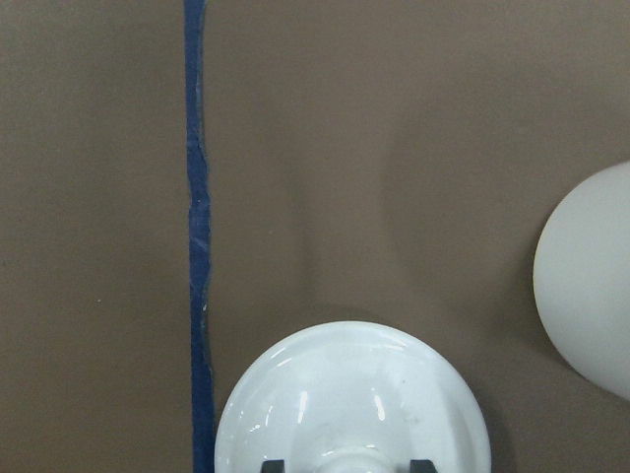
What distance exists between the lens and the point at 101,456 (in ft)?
0.637

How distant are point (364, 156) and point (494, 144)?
54mm

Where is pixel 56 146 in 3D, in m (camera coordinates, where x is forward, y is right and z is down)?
(0.201, -0.126, -0.038)

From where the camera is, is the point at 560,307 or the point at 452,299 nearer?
the point at 560,307

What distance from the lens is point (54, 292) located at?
19.8 cm

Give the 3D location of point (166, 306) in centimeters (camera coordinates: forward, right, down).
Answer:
(19.7, -7.7, 2.9)

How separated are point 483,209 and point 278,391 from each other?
0.108 m

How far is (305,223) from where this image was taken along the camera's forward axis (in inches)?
7.77

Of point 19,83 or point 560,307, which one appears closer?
point 560,307

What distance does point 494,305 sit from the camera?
0.638 ft

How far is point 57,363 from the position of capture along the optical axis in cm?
19.6

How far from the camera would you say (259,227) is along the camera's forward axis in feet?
0.649

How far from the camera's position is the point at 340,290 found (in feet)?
0.642

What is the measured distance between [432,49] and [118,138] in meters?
0.136

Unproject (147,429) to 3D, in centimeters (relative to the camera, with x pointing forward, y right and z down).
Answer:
(19.4, -8.5, 7.8)

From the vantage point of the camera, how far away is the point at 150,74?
0.662 feet

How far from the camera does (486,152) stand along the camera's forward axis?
0.198 m

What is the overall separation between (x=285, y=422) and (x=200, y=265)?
0.071 metres

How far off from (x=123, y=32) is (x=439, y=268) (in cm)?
16.6

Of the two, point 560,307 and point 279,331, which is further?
point 279,331

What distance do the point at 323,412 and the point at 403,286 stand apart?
0.188 ft
